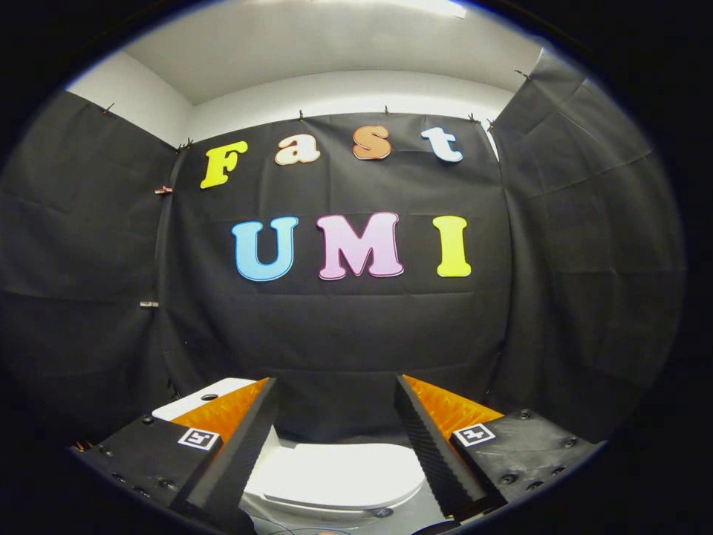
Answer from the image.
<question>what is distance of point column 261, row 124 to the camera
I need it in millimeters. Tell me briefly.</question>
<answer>That's 1428 millimeters.</answer>
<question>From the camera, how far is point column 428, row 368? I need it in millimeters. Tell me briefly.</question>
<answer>The depth is 946 millimeters.</answer>
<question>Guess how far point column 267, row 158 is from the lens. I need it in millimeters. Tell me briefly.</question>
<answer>Point column 267, row 158 sits about 1261 millimeters away.</answer>
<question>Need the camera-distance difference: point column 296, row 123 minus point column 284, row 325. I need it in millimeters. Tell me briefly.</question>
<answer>367 millimeters, approximately.</answer>
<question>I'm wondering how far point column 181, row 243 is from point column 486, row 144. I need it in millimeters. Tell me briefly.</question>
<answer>roughly 1916 millimeters</answer>
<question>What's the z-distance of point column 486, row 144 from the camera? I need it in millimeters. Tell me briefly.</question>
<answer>I'd estimate 1177 millimeters.</answer>
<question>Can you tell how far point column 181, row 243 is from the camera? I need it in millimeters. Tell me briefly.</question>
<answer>The camera is 1081 millimeters from point column 181, row 243.</answer>
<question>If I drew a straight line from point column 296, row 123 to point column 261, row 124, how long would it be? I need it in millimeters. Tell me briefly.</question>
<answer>Best guess: 342 millimeters.</answer>
